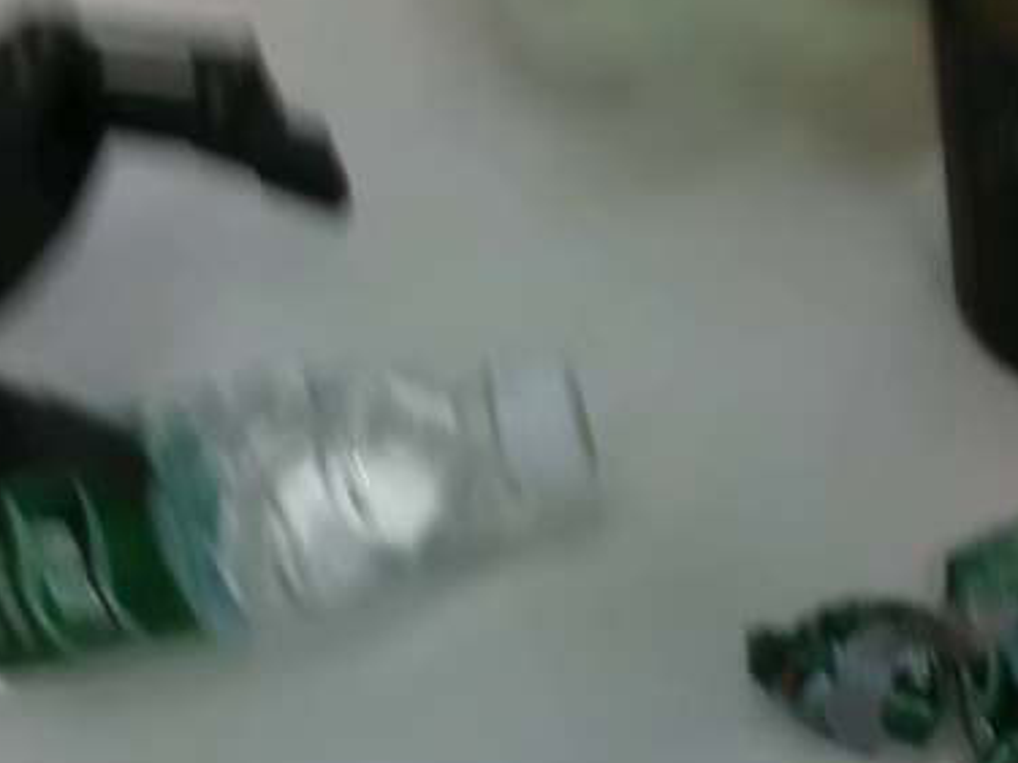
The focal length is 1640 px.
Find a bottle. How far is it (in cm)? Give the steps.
Location: (305, 492)
Endpoints: (186, 399), (241, 634)
Apparent span = sqrt((241 - 186)^2 + (634 - 399)^2) = 241 px
True span ≈ 5.7 cm
Depth = focal length * true span / apparent span = 1640 * 5.7 / 241 = 38.8 cm
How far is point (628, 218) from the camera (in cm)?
45.7
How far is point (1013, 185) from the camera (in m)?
0.332
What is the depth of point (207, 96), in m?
0.369
